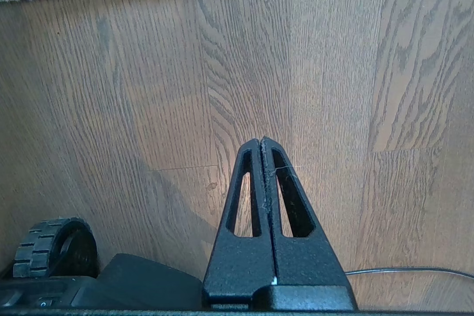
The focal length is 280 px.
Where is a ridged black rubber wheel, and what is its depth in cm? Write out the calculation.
Position in the image: (38, 251)
Edge pixels: (29, 231), (58, 257)
Size in the image = √((58 - 29)² + (257 - 231)²) = 39 px
Physical size ≈ 6.3 cm
Depth = focal length · physical size / size in the image = 280 · 6.3 / 39 = 45.2 cm
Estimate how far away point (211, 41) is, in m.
0.398
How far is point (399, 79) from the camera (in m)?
0.414
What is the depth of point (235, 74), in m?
0.415
